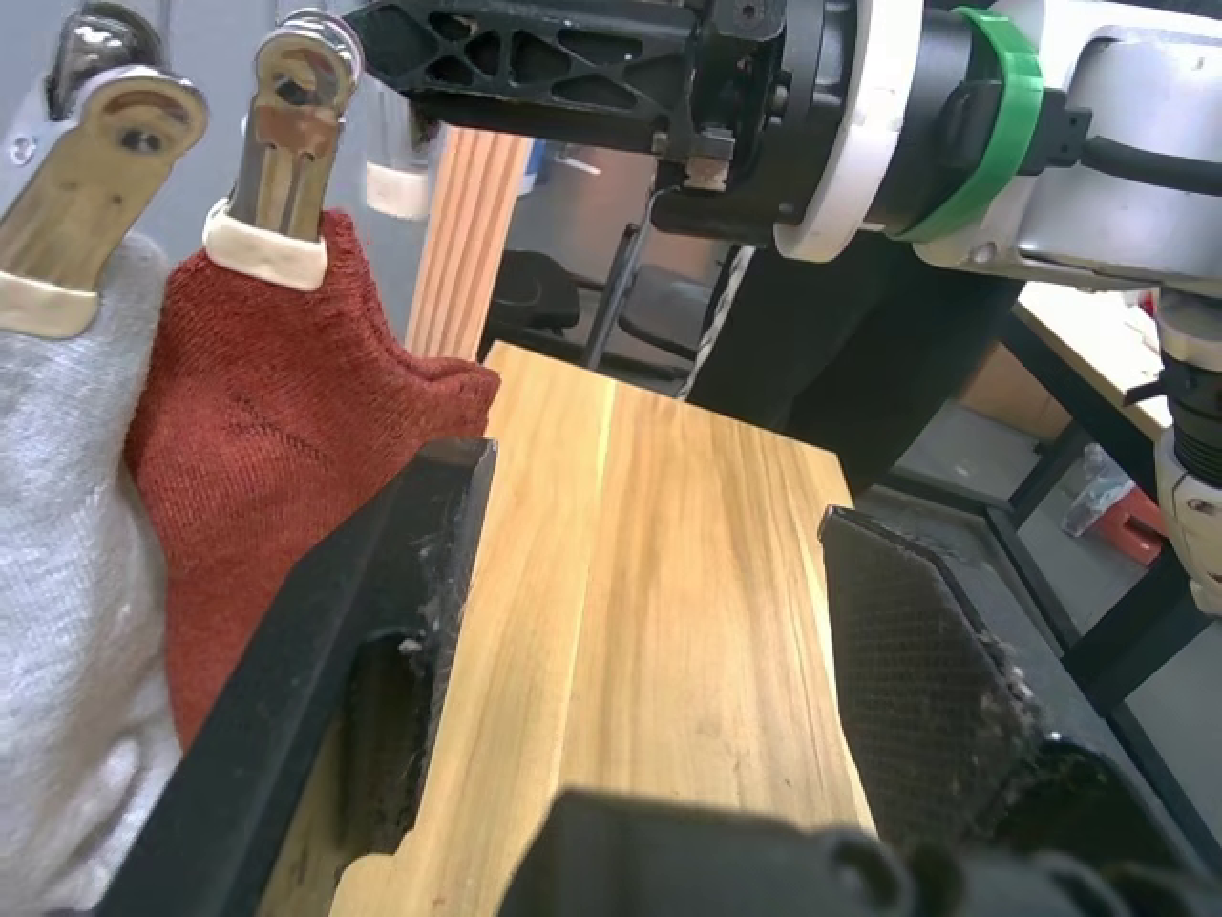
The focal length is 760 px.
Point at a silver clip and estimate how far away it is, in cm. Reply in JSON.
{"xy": [308, 65], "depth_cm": 9.4}
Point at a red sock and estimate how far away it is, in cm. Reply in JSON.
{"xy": [287, 405], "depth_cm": 11.9}
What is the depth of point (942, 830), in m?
0.068
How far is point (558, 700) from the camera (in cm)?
34.7
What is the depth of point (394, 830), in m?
0.069
